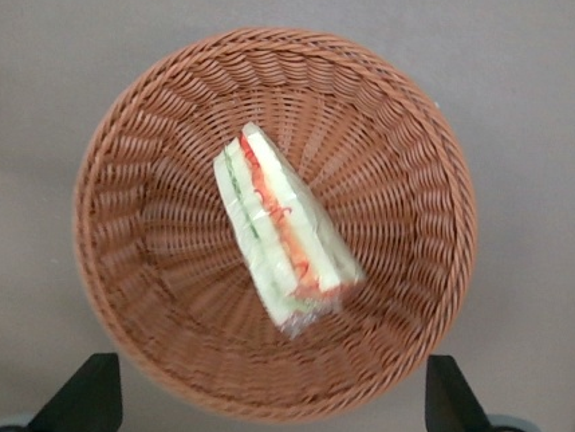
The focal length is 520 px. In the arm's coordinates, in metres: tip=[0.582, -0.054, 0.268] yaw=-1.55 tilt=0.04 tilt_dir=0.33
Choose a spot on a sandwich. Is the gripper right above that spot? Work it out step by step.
Sandwich: pixel (282, 228)
Spot straight below the gripper: (297, 250)
Gap right in the image ≈ -0.011 m
Gap up in the image ≈ 0.011 m
Image right, in the arm's axes = (cos(yaw), sin(yaw)) = (cos(-1.55), sin(-1.55)) = (0.021, -1.000)
Image up, in the arm's axes = (-sin(yaw), cos(yaw)) = (1.000, 0.021)
Move = gap right × image right + gap up × image up = -0.011 × (0.021, -1.000) + 0.011 × (1.000, 0.021) = (0.011, 0.011) m
Target = tip + move = (0.582, -0.054) + (0.011, 0.011) = (0.593, -0.043) m
Length of the move = √(0.011² + 0.011²) = 0.016 m
Lined up (within 0.02 m)? 0.016 < 0.02, so yes
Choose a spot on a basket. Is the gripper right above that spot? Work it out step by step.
Basket: pixel (152, 270)
Spot straight below the gripper: (297, 250)
Gap right in the image ≈ -0.125 m
Gap up in the image ≈ -0.039 m
Image right, in the arm's axes = (cos(yaw), sin(yaw)) = (cos(-1.55), sin(-1.55)) = (0.021, -1.000)
Image up, in the arm's axes = (-sin(yaw), cos(yaw)) = (1.000, 0.021)
Move = gap right × image right + gap up × image up = -0.125 × (0.021, -1.000) + (-0.039) × (1.000, 0.021) = (-0.042, 0.124) m
Target = tip + move = (0.582, -0.054) + (-0.042, 0.124) = (0.540, 0.070) m
Length of the move = √((-0.042)² + 0.124²) = 0.131 m
Lined up (within 0.02 m)? 0.131 ≥ 0.02, so no
